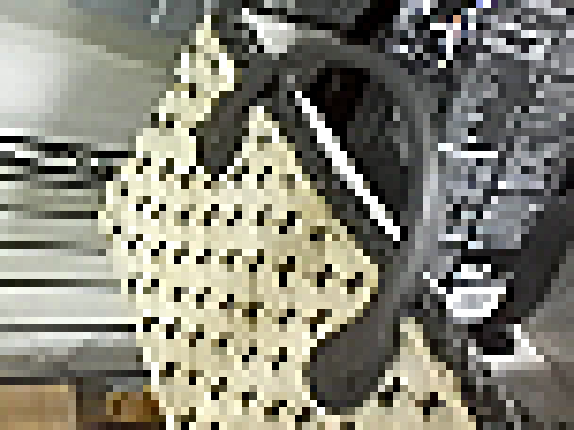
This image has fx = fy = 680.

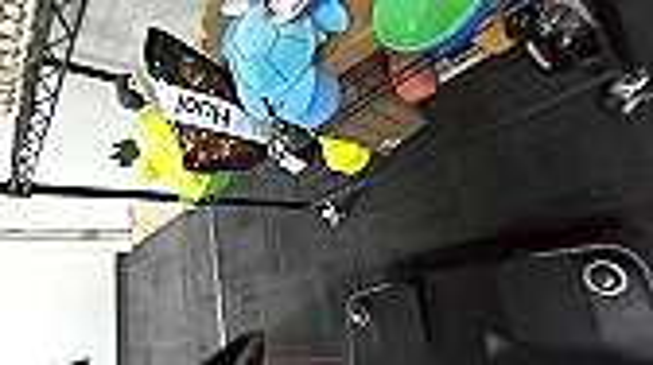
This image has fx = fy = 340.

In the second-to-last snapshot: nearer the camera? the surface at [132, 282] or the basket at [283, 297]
The basket at [283, 297]

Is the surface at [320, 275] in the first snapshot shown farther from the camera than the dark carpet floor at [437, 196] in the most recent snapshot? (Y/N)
N

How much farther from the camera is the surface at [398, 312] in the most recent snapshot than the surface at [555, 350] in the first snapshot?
24.5 cm

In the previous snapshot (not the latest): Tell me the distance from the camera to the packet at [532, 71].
Approximately 44.1 cm

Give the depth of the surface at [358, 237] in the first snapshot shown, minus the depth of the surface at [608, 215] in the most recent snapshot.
-50.5 cm

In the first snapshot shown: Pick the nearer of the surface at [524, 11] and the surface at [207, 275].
The surface at [207, 275]

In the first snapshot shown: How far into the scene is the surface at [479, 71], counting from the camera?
Approximately 41.7 cm

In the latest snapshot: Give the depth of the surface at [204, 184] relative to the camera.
Approximately 80.9 cm

